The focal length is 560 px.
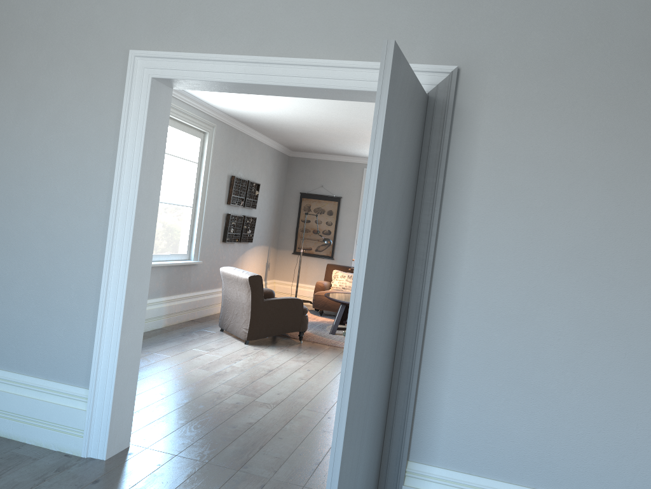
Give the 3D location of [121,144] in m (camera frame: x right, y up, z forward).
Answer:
(-1.09, 0.51, 3.01)

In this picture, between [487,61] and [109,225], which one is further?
[109,225]

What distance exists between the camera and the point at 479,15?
2.60 meters

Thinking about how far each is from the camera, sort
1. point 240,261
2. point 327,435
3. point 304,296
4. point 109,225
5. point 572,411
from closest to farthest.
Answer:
point 572,411 → point 109,225 → point 327,435 → point 240,261 → point 304,296

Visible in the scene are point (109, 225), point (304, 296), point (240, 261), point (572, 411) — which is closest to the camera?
point (572, 411)

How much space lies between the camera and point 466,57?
261 centimetres

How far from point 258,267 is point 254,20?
273 inches

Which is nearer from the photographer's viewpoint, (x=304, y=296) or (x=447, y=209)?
(x=447, y=209)

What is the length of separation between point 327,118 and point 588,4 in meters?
4.56

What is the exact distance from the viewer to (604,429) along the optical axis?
2.45m

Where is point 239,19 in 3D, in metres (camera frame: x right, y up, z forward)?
(-0.44, 1.14, 2.90)

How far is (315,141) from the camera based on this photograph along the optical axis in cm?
878

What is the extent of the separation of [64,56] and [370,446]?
2.63 metres

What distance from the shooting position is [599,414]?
2.45m

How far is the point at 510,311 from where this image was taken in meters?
2.55

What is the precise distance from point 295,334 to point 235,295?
3.50ft

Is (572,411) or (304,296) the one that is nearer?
(572,411)

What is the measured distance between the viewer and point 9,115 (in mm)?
3237

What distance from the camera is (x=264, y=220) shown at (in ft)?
31.4

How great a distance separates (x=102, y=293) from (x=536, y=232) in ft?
7.30

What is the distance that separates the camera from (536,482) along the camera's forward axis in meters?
2.51

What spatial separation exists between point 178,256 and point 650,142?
5.62 metres

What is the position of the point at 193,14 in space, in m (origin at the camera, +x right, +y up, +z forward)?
(-0.69, 1.18, 2.96)
